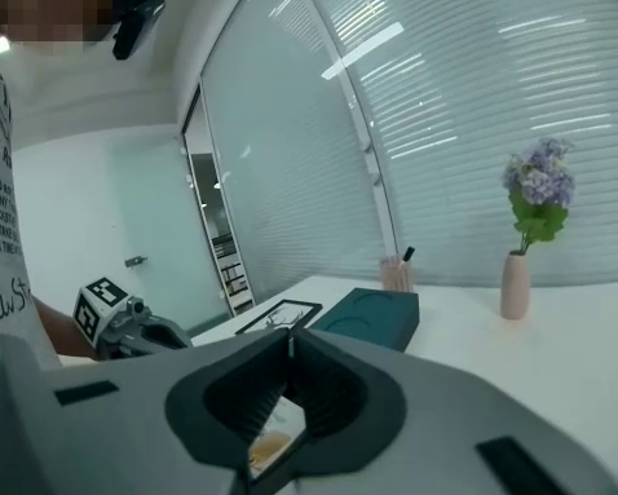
Prompt: Give me the range from the camera to the point at (x=170, y=301). (Unit: m)
Response: 1.75m

Prompt: Give me the range from the camera to the point at (x=322, y=325). (Unit: m)
Response: 0.35m

Prompt: Give me the range from the camera to the point at (x=181, y=171). (Unit: m)
Response: 1.90m

